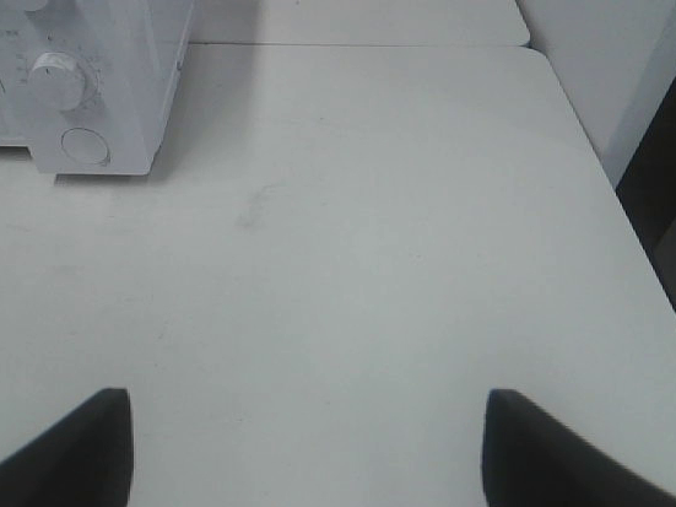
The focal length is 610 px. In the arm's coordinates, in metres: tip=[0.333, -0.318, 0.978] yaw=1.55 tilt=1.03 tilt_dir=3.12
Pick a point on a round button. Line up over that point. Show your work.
Round button: at (86, 147)
Where the gripper would land: below the picture
Gap right in the picture ≈ -0.170 m
Gap up in the picture ≈ 0.334 m
Picture right, in the arm's axes = (cos(yaw), sin(yaw)) = (cos(1.55), sin(1.55)) = (0.021, 1.000)
Picture up, in the arm's axes = (-sin(yaw), cos(yaw)) = (-1.000, 0.021)
Move = gap right · picture right + gap up · picture up = -0.170 · (0.021, 1.000) + 0.334 · (-1.000, 0.021) = (-0.338, -0.163) m
Target = tip + move = (0.333, -0.318) + (-0.338, -0.163) = (-0.005, -0.481) m
Distance to move = √((-0.338)² + (-0.163)²) = 0.375 m
Lined up before the move (within 0.02 m)? 0.375 ≥ 0.02, so no
